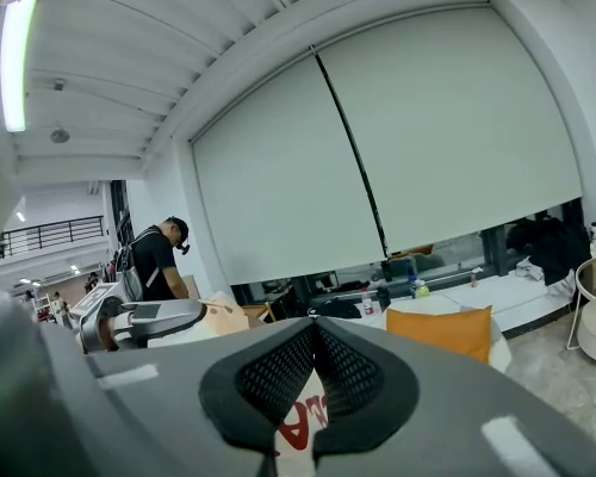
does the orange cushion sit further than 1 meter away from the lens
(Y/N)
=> N
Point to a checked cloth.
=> can't see any checked cloth
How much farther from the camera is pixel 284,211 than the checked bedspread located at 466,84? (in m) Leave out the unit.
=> not in the image
